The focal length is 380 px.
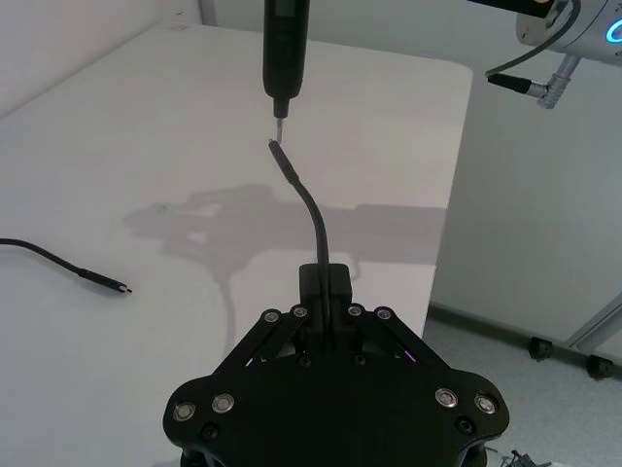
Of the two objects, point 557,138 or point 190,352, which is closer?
point 190,352

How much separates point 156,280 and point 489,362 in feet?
4.083

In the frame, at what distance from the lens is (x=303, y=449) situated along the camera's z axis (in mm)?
87

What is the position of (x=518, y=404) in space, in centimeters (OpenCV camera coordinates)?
(63.9, 51.8, 116.0)

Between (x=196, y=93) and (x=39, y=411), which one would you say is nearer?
(x=39, y=411)

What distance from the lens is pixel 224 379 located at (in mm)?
105

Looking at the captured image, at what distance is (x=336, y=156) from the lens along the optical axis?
421 mm

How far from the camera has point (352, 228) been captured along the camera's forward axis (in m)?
0.345

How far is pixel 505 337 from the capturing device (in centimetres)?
130.3

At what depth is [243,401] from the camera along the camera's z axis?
3.89 inches

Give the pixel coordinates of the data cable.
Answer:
(319, 220)

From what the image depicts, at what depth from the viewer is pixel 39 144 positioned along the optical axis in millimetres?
422

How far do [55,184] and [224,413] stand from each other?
1.223 feet

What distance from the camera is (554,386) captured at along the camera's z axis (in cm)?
119.6

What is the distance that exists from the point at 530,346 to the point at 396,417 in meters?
1.429

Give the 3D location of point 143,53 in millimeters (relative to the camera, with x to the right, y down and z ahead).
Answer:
(-269, -292, 611)

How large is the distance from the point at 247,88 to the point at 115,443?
1.500 feet
